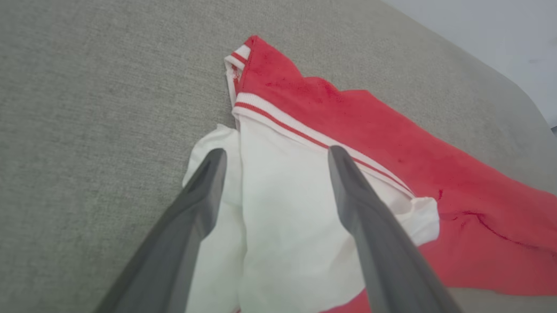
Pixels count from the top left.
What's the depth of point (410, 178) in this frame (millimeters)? 229 mm.
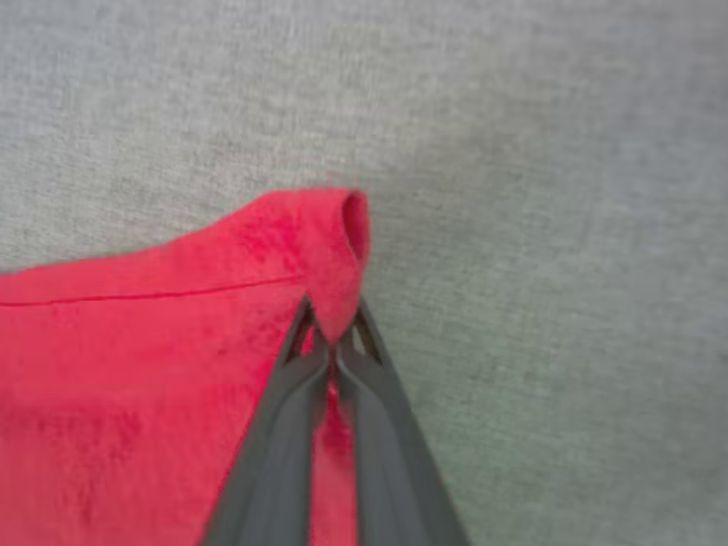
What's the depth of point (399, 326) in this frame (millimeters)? 127 mm.
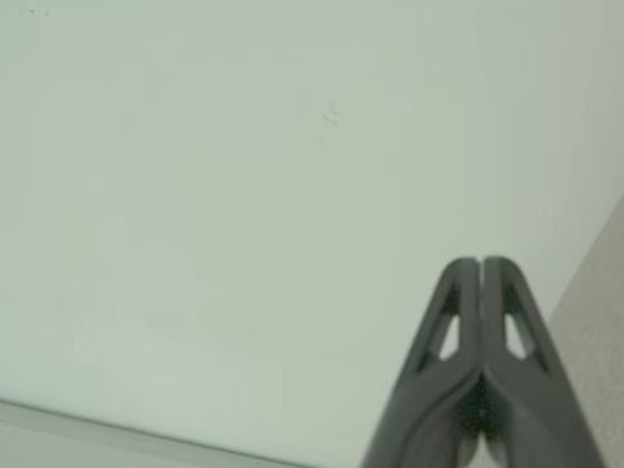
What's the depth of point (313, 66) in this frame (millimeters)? 642 mm.
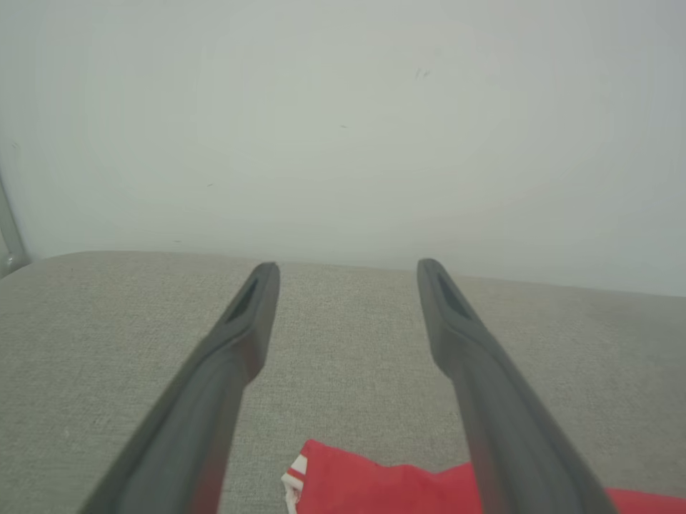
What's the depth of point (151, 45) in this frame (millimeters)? 500 mm.
